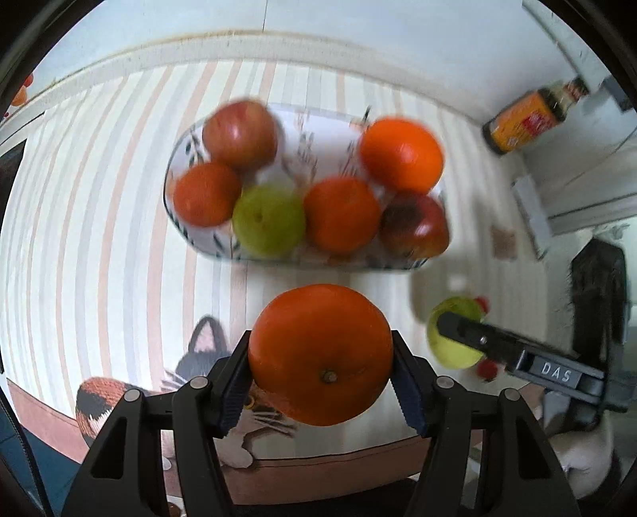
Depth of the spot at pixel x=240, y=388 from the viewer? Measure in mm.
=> ~80 millimetres.
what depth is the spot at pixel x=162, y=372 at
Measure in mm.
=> ~176 millimetres.
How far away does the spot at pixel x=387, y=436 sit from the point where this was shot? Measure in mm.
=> ~221 millimetres.
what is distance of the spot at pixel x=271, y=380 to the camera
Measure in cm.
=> ~8.2 centimetres.
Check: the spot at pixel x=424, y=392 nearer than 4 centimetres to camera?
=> No.
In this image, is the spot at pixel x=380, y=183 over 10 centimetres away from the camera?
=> Yes.
